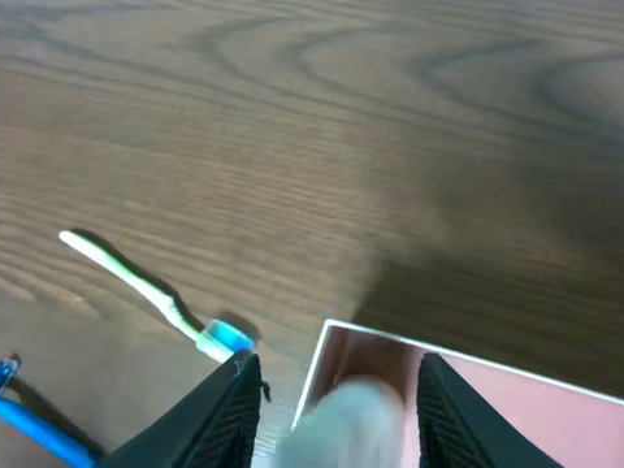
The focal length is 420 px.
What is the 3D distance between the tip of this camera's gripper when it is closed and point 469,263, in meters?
0.22

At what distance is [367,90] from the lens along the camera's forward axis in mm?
341

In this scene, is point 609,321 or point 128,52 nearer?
point 609,321

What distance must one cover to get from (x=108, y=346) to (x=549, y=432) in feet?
1.02

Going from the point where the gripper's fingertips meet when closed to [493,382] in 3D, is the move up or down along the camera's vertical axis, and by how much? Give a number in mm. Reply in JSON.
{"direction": "down", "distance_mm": 62}

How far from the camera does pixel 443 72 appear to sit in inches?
13.08

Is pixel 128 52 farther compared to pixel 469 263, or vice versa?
pixel 128 52

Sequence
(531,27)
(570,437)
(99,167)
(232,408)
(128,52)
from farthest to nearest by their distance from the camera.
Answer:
(128,52) → (99,167) → (531,27) → (570,437) → (232,408)

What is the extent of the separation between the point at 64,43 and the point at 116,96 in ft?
0.30

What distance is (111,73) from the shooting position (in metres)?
0.40

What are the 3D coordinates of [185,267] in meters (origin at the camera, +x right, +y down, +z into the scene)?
(-0.097, 0.025, 0.330)

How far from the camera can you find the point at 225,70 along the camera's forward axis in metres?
0.37

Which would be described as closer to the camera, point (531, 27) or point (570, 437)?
point (570, 437)

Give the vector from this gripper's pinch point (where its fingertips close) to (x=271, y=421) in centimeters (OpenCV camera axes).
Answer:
(-3.2, 9.3, 19.3)

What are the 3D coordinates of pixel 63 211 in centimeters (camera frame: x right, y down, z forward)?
(-20.9, -1.9, 36.5)

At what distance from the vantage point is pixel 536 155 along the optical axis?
30.0 centimetres

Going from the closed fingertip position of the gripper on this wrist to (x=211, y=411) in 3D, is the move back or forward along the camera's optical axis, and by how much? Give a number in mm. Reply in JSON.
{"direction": "back", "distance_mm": 23}

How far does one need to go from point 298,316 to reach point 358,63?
0.697 ft

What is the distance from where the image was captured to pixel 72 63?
0.41 metres

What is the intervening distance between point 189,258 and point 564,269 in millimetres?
272

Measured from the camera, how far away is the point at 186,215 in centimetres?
34.2

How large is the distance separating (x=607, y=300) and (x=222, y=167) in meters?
0.30

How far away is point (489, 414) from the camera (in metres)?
0.07

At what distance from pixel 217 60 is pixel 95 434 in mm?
314

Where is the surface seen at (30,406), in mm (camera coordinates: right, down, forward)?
(-210, 129, 324)

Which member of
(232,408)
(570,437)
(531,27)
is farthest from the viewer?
(531,27)

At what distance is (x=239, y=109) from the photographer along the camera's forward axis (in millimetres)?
359
